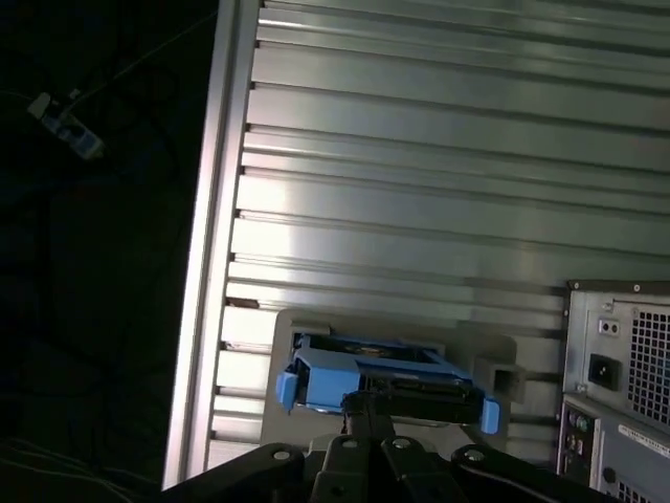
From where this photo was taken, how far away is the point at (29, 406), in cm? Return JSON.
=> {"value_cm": 115.6}
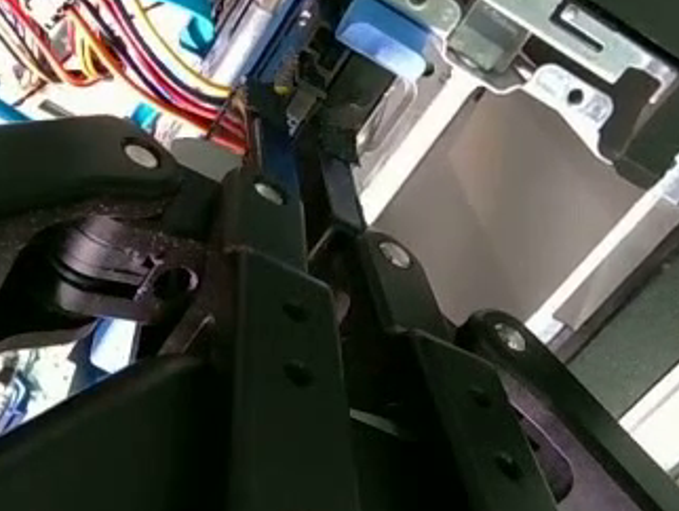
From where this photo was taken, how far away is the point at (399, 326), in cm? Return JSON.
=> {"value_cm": 11.2}
